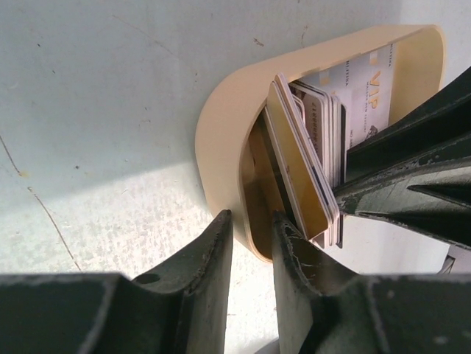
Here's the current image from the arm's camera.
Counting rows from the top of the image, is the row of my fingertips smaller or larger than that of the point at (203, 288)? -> smaller
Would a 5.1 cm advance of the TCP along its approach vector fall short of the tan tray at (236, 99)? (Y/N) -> N
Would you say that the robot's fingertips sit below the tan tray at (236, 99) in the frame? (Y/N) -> Y
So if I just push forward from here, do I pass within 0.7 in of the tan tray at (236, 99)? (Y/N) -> N
